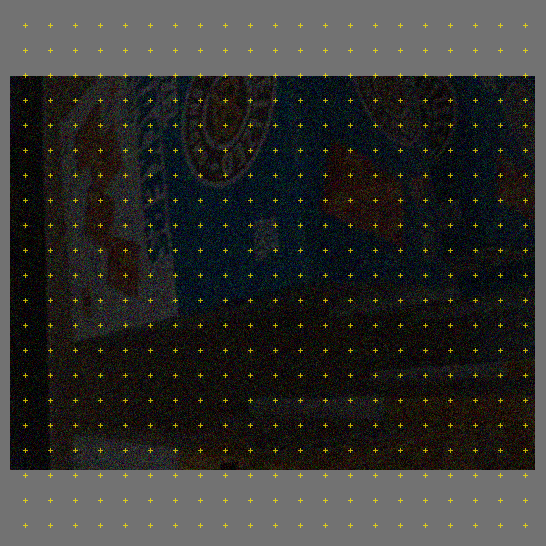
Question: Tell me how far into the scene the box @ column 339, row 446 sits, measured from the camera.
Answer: About 0.151 meters.

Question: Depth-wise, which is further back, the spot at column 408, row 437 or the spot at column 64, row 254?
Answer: The more distant is the spot at column 64, row 254.

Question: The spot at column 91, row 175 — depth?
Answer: Somewhere near 0.272 meters.

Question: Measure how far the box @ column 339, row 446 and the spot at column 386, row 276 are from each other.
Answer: Close to 0.055 meters.

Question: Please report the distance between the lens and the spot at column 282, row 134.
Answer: It's 0.155 meters away.

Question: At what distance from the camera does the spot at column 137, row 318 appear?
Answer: Depth: 0.233 meters.

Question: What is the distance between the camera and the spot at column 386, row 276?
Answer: The spot at column 386, row 276 sits about 0.156 meters away.

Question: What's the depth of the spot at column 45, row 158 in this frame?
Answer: The camera is 0.317 meters from the spot at column 45, row 158.

